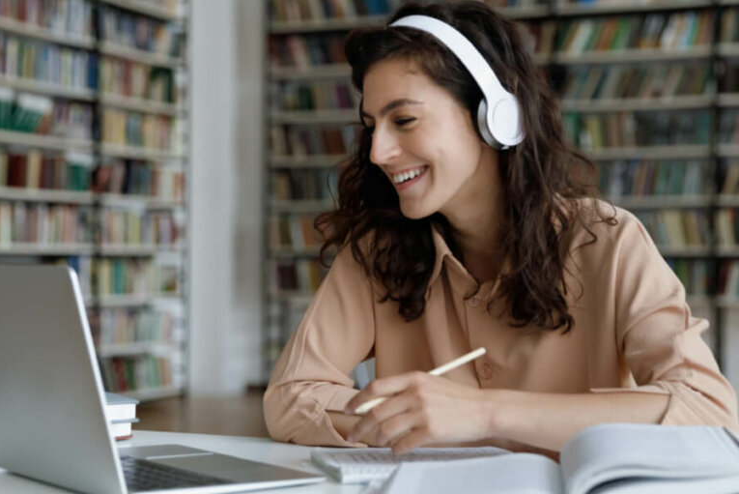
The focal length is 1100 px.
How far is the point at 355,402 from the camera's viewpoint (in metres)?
1.06

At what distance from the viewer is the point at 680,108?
19.9ft

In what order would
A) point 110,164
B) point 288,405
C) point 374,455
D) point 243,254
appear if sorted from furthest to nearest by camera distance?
point 243,254, point 110,164, point 288,405, point 374,455

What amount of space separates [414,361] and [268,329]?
5.37 meters

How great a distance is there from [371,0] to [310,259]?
1.63 metres

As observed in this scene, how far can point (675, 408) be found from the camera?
1191mm

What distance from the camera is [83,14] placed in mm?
5675

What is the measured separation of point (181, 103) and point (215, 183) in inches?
21.3

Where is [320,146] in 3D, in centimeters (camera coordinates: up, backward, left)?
(62, -679, 30)

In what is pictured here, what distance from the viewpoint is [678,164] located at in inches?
235

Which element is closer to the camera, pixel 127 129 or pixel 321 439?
pixel 321 439

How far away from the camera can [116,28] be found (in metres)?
5.95

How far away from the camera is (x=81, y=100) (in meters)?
5.77

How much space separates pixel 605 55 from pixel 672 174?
76 cm

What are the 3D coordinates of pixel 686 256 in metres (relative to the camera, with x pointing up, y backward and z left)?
(-0.05, -6.08, -1.76)

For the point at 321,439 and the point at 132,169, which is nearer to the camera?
the point at 321,439

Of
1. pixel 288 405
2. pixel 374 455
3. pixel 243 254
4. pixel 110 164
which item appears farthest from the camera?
pixel 243 254

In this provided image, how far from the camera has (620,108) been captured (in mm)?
6098

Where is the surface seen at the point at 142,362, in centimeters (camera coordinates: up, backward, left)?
(-64, -613, 126)

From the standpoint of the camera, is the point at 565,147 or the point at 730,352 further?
the point at 730,352

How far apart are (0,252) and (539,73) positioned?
165 inches

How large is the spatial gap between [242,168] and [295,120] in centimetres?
47

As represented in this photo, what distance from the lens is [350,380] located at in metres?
1.52
